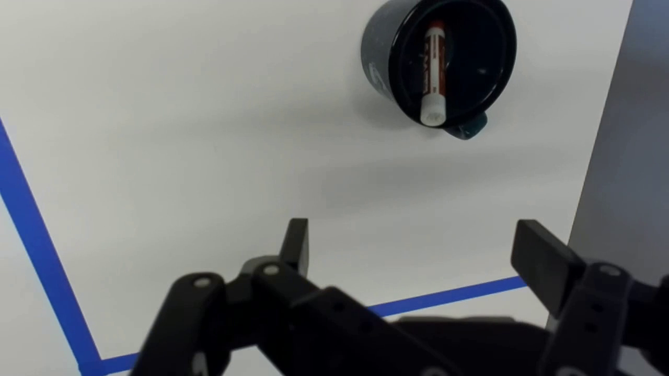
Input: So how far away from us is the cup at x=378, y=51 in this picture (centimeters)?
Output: 30.5 centimeters
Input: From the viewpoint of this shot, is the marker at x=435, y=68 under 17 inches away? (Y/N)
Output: Y
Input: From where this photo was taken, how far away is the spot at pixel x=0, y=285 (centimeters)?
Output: 37.3 centimeters
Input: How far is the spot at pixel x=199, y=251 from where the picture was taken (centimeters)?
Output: 40.9 centimeters
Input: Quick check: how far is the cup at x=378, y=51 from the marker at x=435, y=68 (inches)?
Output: 1.8 inches
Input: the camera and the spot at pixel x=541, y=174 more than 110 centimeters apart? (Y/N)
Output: N
